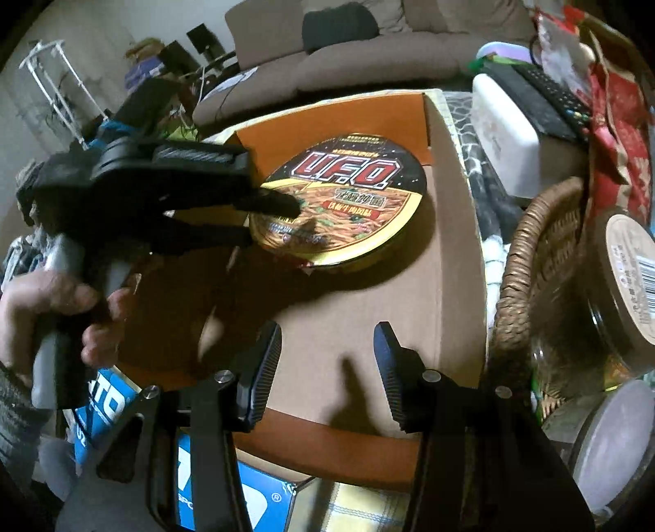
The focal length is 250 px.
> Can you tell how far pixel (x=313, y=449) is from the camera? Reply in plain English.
Judging by eye, pixel (x=313, y=449) is 11.1 cm from the camera.
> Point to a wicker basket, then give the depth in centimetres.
(x=528, y=262), 11.5 cm
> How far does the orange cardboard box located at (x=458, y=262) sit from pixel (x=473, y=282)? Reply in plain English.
The real-world distance between pixel (x=473, y=282) and the orange cardboard box located at (x=458, y=262) is approximately 3.9 cm.
